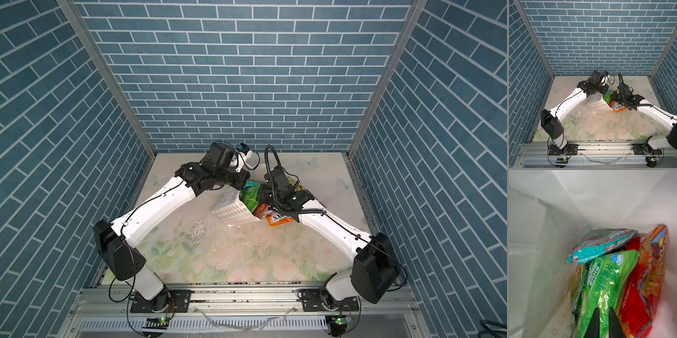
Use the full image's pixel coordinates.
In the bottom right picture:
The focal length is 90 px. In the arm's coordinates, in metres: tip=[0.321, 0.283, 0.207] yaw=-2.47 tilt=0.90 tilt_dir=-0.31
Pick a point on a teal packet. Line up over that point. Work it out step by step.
Teal packet: at (597, 248)
Going straight down, the gripper lands at: (609, 308)
Error right in the image ~ -0.026 m
Error up in the image ~ 0.076 m
Image right, in the arm's axes = (cos(yaw), sin(yaw)) = (cos(-2.47), sin(-2.47)) = (-0.783, -0.622)
Image up, in the arm's axes = (-sin(yaw), cos(yaw)) = (0.622, -0.783)
Move = error right * image right + error up * image up = -0.026 * (-0.783, -0.622) + 0.076 * (0.622, -0.783) = (0.068, -0.043) m
Goal = tip + move = (0.321, 0.283) + (0.068, -0.043) = (0.389, 0.240) m
Length of the move = sqrt(0.068**2 + (-0.043)**2) = 0.080 m
Lined up before moving (within 0.02 m)? 0.080 >= 0.02, so no
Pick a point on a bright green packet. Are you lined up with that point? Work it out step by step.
Bright green packet: at (605, 280)
Going straight down, the gripper lands at: (609, 308)
Error right in the image ~ -0.001 m
Error up in the image ~ 0.029 m
Image right, in the arm's axes = (cos(yaw), sin(yaw)) = (cos(-2.47), sin(-2.47)) = (-0.783, -0.622)
Image up, in the arm's axes = (-sin(yaw), cos(yaw)) = (0.622, -0.783)
Move = error right * image right + error up * image up = -0.001 * (-0.783, -0.622) + 0.029 * (0.622, -0.783) = (0.019, -0.022) m
Goal = tip + move = (0.321, 0.283) + (0.019, -0.022) = (0.340, 0.261) m
Length of the move = sqrt(0.019**2 + (-0.022)**2) = 0.029 m
Lined up (within 0.02 m)? 0.029 >= 0.02, so no
